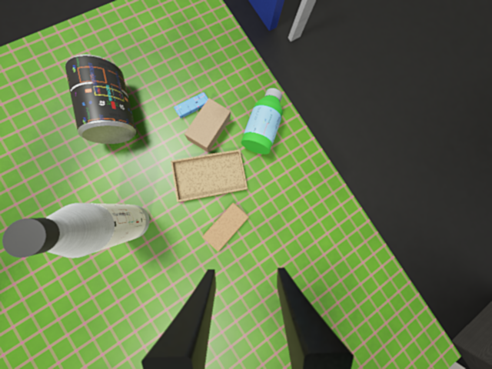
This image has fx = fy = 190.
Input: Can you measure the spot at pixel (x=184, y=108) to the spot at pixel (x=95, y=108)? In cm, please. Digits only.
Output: 12.8
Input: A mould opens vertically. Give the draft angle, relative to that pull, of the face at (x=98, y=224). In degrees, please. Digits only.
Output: 24
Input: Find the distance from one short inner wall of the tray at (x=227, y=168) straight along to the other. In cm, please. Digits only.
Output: 11.6
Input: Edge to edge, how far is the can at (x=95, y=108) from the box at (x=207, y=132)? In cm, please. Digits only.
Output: 7.6
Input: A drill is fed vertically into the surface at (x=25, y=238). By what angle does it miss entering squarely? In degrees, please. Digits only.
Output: 0
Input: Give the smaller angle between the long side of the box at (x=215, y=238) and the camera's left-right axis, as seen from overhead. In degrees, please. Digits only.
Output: 48
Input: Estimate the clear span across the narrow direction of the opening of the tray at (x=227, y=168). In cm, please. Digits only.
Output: 6.7
